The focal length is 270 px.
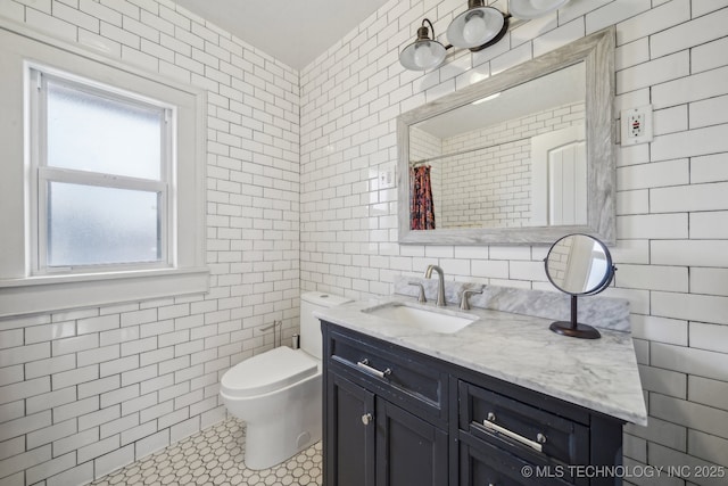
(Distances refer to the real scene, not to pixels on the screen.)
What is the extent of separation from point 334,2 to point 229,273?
1.94 metres

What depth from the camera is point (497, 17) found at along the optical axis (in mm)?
1175

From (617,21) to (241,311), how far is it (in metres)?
2.51

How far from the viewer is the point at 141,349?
165cm

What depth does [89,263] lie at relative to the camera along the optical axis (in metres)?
1.56

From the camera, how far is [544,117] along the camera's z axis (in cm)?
118

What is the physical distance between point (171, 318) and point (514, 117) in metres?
2.25

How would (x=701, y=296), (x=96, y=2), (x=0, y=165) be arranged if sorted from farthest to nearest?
(x=96, y=2), (x=0, y=165), (x=701, y=296)

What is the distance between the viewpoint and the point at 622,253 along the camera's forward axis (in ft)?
3.28

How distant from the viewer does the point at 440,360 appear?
849 mm

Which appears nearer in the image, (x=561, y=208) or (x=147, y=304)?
(x=561, y=208)

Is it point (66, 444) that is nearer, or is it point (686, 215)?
point (686, 215)

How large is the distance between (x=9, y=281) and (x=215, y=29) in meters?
1.90

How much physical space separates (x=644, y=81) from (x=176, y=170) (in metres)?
2.34

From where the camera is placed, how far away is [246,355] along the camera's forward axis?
208cm

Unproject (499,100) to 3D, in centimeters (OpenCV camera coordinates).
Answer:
(64, -67, 129)

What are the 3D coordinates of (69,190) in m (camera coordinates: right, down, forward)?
(-1.62, -0.29, 1.51)

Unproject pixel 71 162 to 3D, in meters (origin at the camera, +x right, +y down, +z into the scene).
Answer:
(-1.61, -0.44, 1.51)

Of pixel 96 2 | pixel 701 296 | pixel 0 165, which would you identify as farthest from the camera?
pixel 96 2

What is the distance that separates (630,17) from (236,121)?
217cm

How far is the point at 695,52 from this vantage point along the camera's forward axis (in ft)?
2.88

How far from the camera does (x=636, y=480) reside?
3.15ft

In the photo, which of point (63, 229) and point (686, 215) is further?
point (63, 229)
